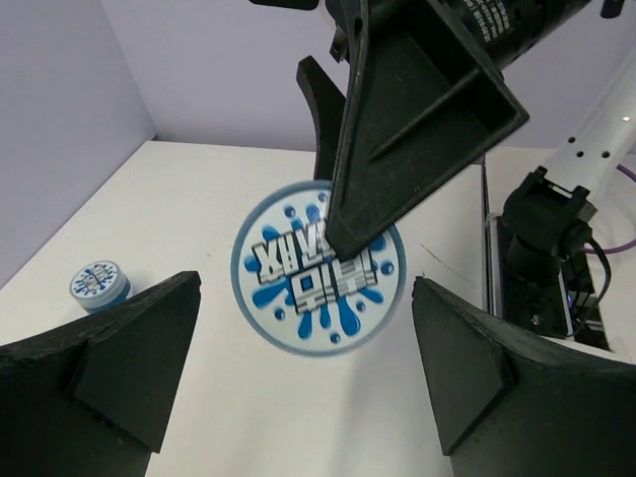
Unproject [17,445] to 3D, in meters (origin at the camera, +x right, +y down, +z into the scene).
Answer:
(-0.050, 0.034, 0.065)

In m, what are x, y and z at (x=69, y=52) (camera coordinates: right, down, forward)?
(-0.418, -0.313, 0.666)

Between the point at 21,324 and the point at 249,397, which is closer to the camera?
the point at 249,397

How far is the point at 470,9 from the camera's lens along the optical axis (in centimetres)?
17.1

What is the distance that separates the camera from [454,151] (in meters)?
0.144

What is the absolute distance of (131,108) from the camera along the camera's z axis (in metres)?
0.821

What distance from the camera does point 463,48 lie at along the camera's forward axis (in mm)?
135

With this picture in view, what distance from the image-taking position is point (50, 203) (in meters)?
0.671

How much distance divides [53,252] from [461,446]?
0.724 meters

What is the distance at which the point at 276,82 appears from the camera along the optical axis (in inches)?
29.25

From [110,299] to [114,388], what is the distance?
18.19 inches

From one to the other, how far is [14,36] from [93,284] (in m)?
0.398

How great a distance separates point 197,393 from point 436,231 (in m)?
0.399

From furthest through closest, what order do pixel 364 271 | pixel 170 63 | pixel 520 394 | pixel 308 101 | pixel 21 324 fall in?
pixel 170 63
pixel 21 324
pixel 308 101
pixel 364 271
pixel 520 394

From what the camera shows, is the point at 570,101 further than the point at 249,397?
Yes

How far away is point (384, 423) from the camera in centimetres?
41.5

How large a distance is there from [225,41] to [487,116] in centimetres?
68.3

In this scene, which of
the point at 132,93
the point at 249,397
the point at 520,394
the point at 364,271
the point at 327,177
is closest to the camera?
the point at 520,394

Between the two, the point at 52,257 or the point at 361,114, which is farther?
the point at 52,257

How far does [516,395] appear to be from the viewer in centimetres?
6.9

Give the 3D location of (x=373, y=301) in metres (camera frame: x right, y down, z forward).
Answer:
(0.020, 0.023, 0.142)

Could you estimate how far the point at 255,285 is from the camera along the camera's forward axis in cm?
14.0

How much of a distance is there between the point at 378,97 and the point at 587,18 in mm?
597
